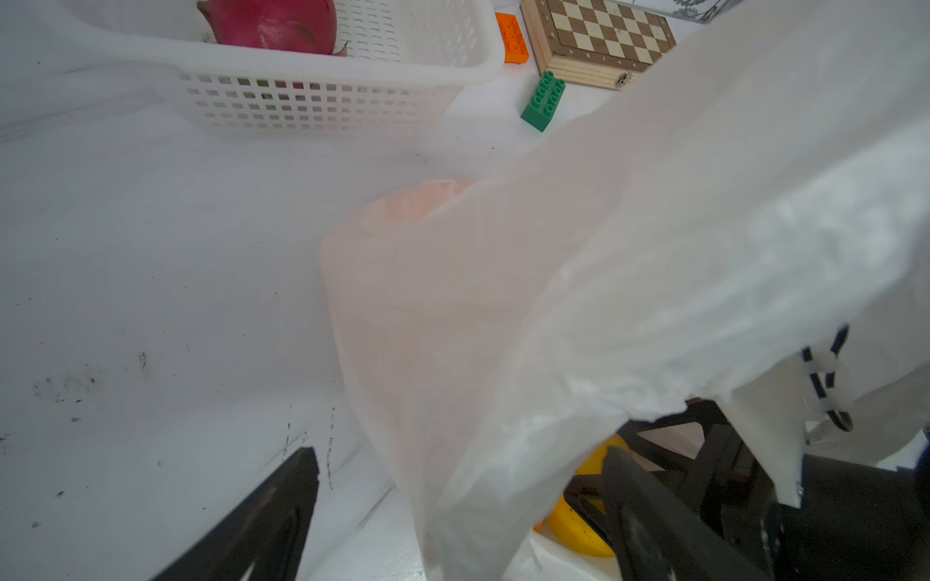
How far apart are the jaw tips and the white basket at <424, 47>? 35.9 cm
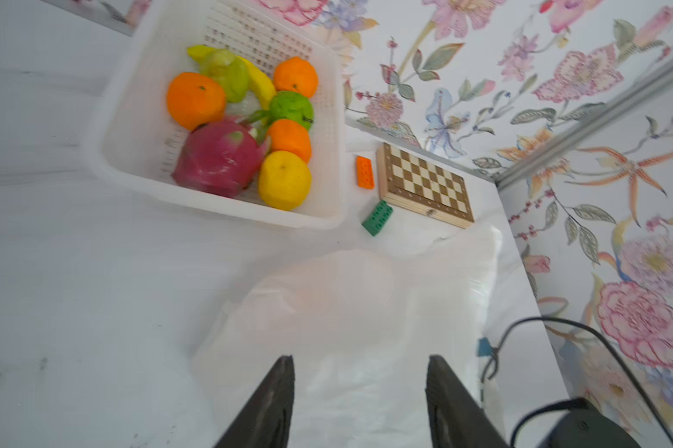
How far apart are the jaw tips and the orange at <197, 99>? 41.5 cm
